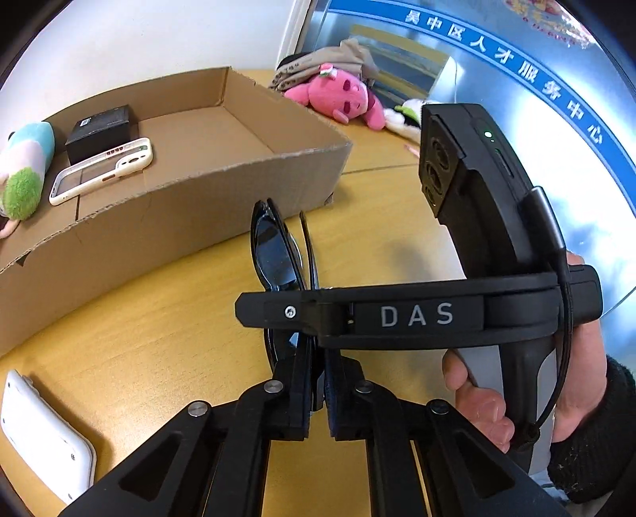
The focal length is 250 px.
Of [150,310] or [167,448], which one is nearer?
[167,448]

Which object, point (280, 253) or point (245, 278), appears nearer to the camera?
point (280, 253)

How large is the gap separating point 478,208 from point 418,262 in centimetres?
17.8

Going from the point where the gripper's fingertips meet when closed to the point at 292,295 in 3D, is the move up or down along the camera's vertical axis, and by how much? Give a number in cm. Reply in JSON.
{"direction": "up", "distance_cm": 2.6}

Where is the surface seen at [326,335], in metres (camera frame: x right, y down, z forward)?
(0.003, 0.016, 0.064)

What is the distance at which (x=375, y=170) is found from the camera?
354mm

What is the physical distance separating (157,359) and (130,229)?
0.282ft

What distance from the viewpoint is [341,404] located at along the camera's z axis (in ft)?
0.228

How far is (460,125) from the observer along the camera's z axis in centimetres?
7.4

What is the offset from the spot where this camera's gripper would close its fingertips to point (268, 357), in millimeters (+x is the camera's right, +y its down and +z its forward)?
(-31, 21, 25)

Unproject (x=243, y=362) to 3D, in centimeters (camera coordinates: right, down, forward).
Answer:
(-4.7, 5.8, 15.1)

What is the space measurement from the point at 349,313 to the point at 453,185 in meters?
0.085

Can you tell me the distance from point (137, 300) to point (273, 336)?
0.379 feet

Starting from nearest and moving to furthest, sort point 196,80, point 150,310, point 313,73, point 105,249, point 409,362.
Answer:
point 105,249, point 150,310, point 409,362, point 196,80, point 313,73

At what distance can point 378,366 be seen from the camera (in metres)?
0.174

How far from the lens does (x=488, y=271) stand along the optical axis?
92 mm

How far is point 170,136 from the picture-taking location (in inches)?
10.57

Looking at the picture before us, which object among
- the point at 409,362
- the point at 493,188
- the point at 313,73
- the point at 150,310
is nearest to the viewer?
the point at 493,188

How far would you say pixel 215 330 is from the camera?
157 mm

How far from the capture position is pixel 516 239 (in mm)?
64

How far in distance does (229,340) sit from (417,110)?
620 millimetres

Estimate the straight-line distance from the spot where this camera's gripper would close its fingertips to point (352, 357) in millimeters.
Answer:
58

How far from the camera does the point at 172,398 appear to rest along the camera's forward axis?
122 mm

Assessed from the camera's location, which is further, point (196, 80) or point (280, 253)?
point (196, 80)

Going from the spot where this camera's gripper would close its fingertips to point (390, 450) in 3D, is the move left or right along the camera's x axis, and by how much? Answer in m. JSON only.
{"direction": "right", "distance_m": 0.019}

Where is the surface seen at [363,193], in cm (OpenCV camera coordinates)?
(6.4, -10.6, 30.2)

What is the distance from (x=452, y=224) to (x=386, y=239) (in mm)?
139
